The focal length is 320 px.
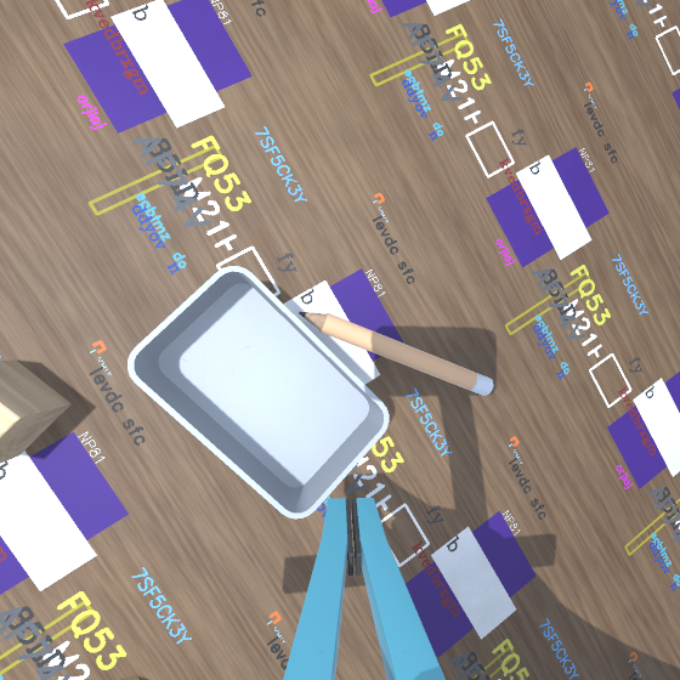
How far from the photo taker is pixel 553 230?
0.191 metres

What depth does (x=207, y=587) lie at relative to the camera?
0.503 ft

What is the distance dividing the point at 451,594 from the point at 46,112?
309 millimetres

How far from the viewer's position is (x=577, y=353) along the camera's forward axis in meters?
0.192

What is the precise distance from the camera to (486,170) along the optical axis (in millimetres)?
184

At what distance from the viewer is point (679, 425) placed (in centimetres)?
20.4

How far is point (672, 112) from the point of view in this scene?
208 millimetres

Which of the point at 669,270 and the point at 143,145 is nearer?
the point at 143,145

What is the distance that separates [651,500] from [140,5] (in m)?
0.388

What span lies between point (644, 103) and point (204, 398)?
315 mm

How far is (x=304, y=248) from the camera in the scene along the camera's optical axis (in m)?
0.165

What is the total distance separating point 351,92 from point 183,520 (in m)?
0.230

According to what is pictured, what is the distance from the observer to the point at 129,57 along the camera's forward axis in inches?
5.98

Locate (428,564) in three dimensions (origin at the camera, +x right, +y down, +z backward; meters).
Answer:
(0.047, 0.120, -0.173)

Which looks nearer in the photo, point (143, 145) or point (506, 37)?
point (143, 145)

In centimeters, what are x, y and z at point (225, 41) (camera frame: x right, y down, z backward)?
(-5.7, -14.7, -16.0)
